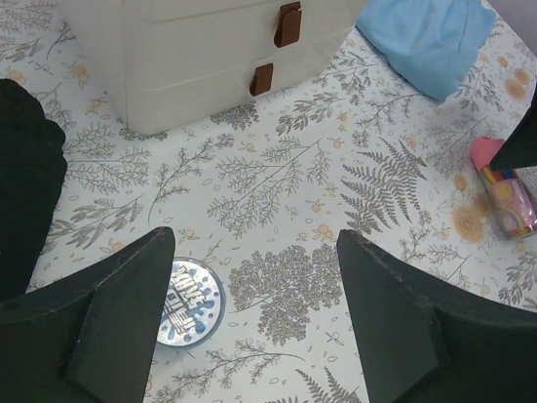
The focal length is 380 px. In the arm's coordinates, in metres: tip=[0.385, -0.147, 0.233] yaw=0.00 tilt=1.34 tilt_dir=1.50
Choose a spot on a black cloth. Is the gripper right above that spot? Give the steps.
Black cloth: pixel (9, 162)
Going straight down, the gripper lands at: (199, 299)
Error right in the image ≈ -0.157 m
Error up in the image ≈ 0.105 m
Image right, in the arm's axes = (cos(yaw), sin(yaw)) = (cos(0.00), sin(0.00)) = (1.000, 0.000)
Image up, in the arm's axes = (-sin(yaw), cos(yaw)) = (0.000, 1.000)
Move = error right × image right + error up × image up = -0.157 × (1.000, 0.000) + 0.105 × (0.000, 1.000) = (-0.157, 0.105) m
New position = tip + move = (0.385, -0.147) + (-0.157, 0.105) = (0.228, -0.042) m
Length of the move = √((-0.157)² + 0.105²) = 0.189 m
Lined up (within 0.02 m)? 0.189 ≥ 0.02, so no
